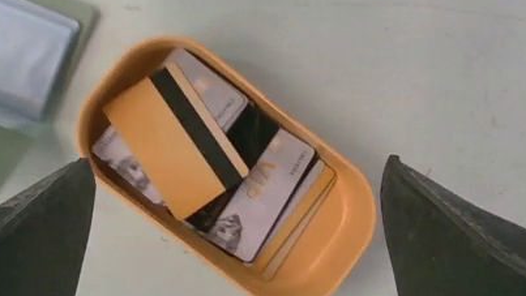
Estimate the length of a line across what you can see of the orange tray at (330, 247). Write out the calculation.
True size ≈ 19.3 cm
Edge pixels: (105, 78), (352, 268)
Apparent size = √((352 − 105)² + (268 − 78)²) = 312 px
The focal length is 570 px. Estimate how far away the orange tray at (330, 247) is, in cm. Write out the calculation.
Depth = focal length × true size / apparent size = 570 × 19.3 / 312 = 35.3 cm
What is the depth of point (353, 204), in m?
0.38
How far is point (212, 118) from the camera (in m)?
0.35
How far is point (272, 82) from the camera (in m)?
0.39
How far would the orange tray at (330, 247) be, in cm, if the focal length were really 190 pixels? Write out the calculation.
Depth = focal length × true size / apparent size = 190 × 19.3 / 312 = 11.8 cm
